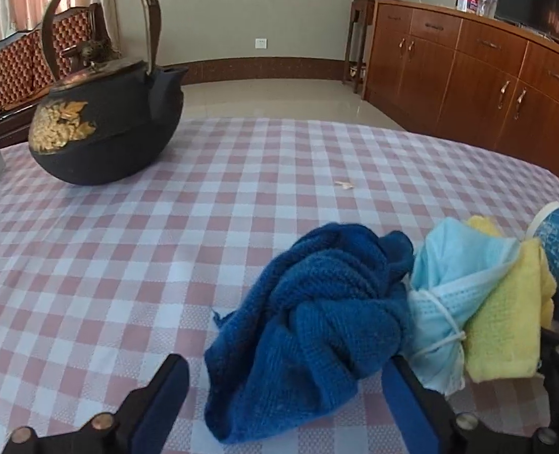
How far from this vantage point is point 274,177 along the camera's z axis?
0.804 ft

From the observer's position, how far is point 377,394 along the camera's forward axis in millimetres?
115

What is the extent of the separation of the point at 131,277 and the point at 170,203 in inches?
2.81

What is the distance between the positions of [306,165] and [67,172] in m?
0.200

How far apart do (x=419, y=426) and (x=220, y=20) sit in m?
2.470

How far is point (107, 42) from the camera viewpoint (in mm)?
1680

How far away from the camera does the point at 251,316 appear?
0.354 feet

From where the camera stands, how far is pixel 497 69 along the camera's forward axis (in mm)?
883

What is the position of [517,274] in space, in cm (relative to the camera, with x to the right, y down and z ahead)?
(9.6, 1.5, 9.7)

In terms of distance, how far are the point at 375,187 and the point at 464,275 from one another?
5.50 inches

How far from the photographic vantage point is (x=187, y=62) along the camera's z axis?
6.716 feet

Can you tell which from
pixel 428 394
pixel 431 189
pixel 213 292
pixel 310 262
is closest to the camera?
pixel 428 394

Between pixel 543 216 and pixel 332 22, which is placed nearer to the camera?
pixel 543 216

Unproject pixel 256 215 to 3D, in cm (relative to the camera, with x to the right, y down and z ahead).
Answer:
(-1.5, -0.8, 20.7)

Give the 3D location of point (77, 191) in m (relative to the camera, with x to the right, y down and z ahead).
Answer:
(-0.180, -0.039, 0.234)

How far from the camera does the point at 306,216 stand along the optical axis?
20.7 centimetres

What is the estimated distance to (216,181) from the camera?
239 millimetres

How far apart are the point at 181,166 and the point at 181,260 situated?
0.115 meters

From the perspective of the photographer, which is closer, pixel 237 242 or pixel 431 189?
pixel 237 242

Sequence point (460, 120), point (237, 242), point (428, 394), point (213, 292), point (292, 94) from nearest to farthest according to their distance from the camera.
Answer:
point (428, 394)
point (213, 292)
point (237, 242)
point (460, 120)
point (292, 94)

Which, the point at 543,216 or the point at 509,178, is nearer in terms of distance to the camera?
the point at 543,216

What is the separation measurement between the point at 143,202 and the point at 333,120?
1.547m

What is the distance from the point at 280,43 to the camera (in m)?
2.103
